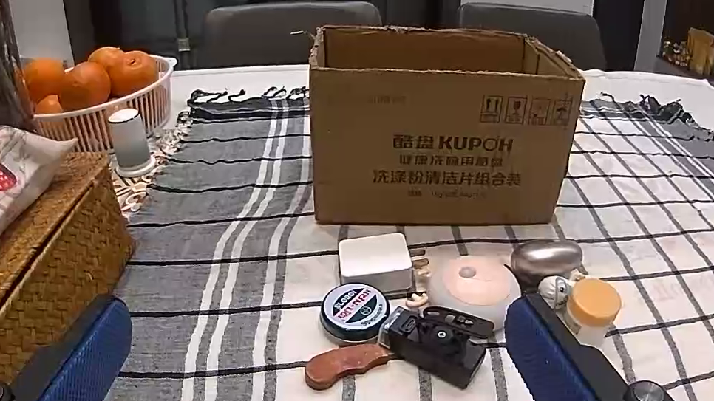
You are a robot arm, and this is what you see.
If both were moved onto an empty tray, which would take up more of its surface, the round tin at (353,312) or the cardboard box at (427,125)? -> the cardboard box
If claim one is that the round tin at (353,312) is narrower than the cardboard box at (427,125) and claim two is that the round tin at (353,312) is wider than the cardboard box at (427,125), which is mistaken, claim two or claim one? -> claim two
